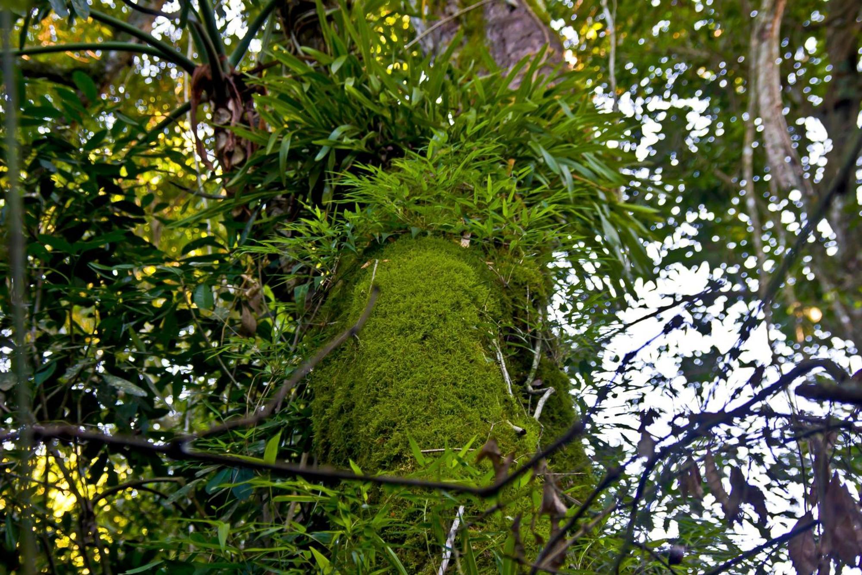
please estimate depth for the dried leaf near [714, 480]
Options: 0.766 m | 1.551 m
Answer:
1.551 m
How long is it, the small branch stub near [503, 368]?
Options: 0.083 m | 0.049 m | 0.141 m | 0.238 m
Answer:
0.141 m
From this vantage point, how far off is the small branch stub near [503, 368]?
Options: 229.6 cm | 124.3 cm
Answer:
229.6 cm
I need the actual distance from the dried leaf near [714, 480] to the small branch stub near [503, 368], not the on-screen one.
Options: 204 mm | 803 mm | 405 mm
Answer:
803 mm
